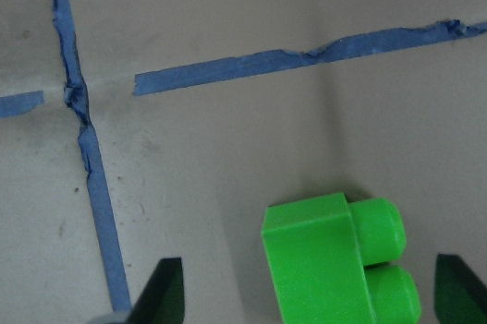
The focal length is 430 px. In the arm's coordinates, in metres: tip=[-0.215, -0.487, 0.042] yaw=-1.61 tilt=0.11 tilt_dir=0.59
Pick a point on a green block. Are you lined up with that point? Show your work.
Green block: pixel (323, 242)
Where the gripper would land: (306, 253)
Gap right in the image ≈ 0.007 m
Gap up in the image ≈ 0.005 m
Image right, in the arm's axes = (cos(yaw), sin(yaw)) = (cos(-1.61), sin(-1.61)) = (-0.039, -0.999)
Image up, in the arm's axes = (-sin(yaw), cos(yaw)) = (0.999, -0.039)
Move = gap right · image right + gap up · image up = 0.007 · (-0.039, -0.999) + 0.005 · (0.999, -0.039) = (0.005, -0.007) m
New position = tip + move = (-0.215, -0.487) + (0.005, -0.007) = (-0.210, -0.494) m
Length of the move = √(0.005² + (-0.007)²) = 0.009 m
Lined up (within 0.02 m)? 0.009 < 0.02, so yes
